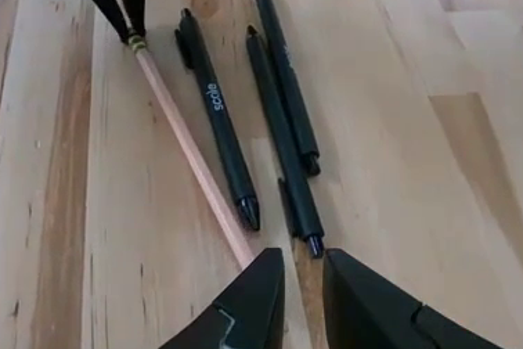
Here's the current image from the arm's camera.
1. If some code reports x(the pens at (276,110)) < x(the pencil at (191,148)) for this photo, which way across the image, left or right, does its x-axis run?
left
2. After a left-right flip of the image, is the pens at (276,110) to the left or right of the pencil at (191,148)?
left
